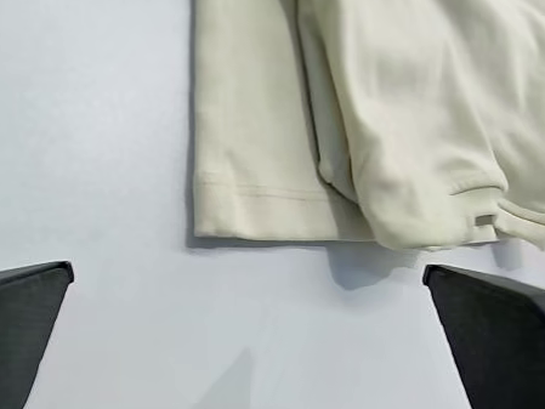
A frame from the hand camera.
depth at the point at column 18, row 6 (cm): 13.0
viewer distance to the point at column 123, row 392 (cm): 11.9
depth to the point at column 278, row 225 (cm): 16.4
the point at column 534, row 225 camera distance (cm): 25.5
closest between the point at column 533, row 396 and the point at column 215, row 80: point at column 533, row 396
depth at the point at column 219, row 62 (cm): 16.3
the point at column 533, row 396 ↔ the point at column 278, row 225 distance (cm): 11.3
